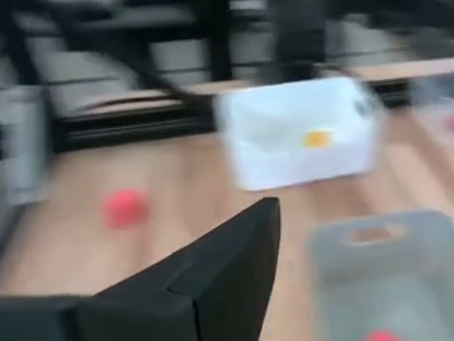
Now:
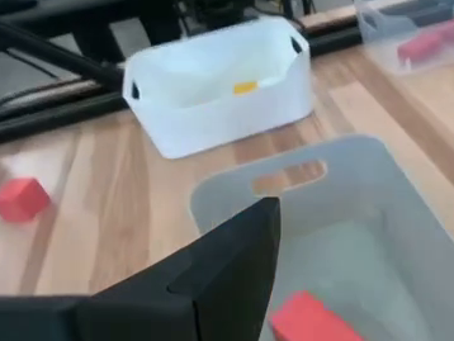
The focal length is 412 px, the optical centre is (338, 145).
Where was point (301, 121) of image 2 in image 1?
[362, 175]
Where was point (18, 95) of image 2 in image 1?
[108, 103]
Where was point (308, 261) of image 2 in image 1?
[375, 303]
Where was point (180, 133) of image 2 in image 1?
[263, 171]
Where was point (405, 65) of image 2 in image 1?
[450, 135]
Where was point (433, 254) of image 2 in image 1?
out of view
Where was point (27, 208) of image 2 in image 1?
[129, 217]
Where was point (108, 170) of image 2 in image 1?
[192, 191]
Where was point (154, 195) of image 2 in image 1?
hidden
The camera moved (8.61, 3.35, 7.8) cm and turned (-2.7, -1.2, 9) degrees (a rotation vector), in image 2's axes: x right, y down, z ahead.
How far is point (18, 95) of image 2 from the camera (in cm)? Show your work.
In image 1: (108, 103)
Lens distortion: too large to triangulate
Estimated depth: about 58.9 cm
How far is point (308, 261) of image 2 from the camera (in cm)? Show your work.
In image 1: (375, 303)
Lens distortion: small
Without the rotation = (375, 303) rotated by (2.7, 1.2, -9) degrees = (405, 273)
Disparity in x = 405 - 308 = 97 px
Pixels from centre = 405 - 338 = 67 px
Depth = (focal length * move right - pixels from centre * move ahead) / disparity = (412 * 8.61 - 67 * 7.8) / 97 = (3547.32 - 522.6) / 97 = 3024.72 / 97 = 31.2 cm
